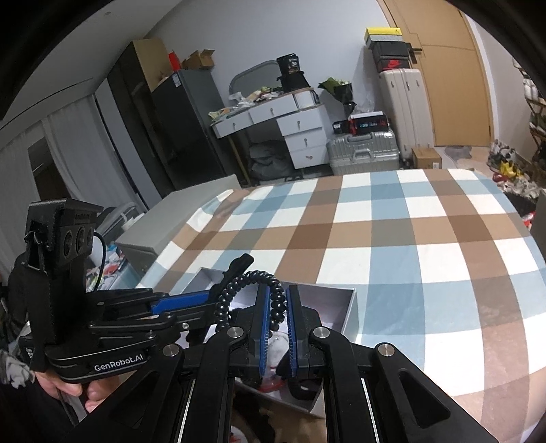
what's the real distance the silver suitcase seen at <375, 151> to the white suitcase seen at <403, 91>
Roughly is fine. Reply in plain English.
roughly 20 inches
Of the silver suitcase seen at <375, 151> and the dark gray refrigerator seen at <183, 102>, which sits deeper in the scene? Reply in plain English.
The dark gray refrigerator is deeper.
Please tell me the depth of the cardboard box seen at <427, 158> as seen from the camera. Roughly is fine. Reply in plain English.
Looks like 39 inches.
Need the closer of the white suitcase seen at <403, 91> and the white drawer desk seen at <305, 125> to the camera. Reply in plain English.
The white suitcase is nearer.
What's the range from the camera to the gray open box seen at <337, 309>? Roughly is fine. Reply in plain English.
7 inches.
